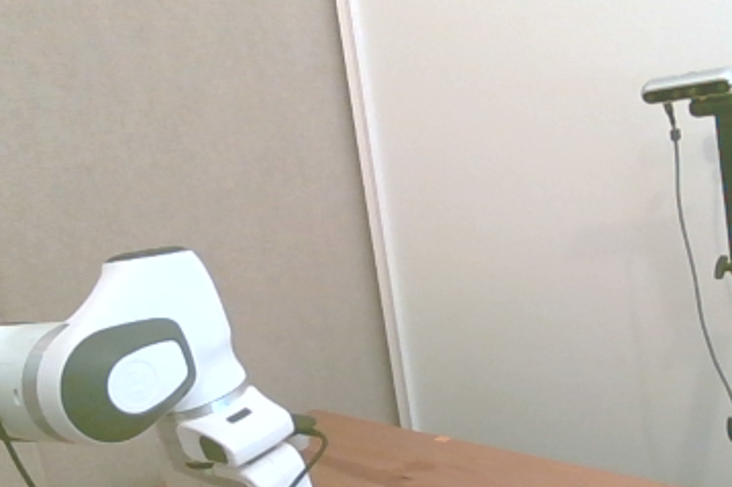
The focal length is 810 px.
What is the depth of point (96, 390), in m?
0.571
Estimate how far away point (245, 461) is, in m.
0.646
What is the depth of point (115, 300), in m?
0.613
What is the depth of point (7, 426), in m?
0.626
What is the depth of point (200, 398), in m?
0.666
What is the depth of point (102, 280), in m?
0.632
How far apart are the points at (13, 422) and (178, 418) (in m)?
0.121
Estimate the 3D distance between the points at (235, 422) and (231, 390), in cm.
3.4
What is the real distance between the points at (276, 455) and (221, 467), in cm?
4.8
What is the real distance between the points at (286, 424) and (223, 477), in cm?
8.8
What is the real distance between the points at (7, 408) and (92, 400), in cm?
8.9
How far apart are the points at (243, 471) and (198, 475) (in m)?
0.109
